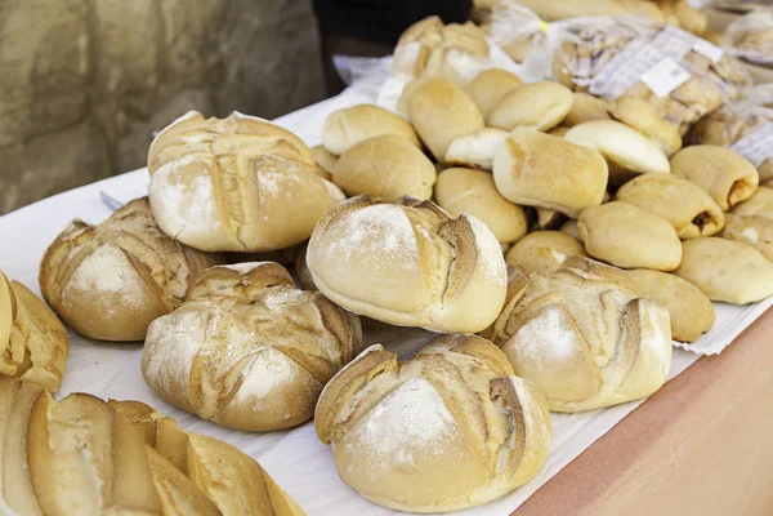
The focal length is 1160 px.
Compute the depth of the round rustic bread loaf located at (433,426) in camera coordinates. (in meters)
0.992
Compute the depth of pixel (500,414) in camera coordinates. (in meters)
1.032
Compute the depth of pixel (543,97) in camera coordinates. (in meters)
1.485
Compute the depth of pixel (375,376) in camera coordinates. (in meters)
1.054
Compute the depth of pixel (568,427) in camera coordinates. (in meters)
1.136
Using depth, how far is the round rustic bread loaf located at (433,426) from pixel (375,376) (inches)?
3.5
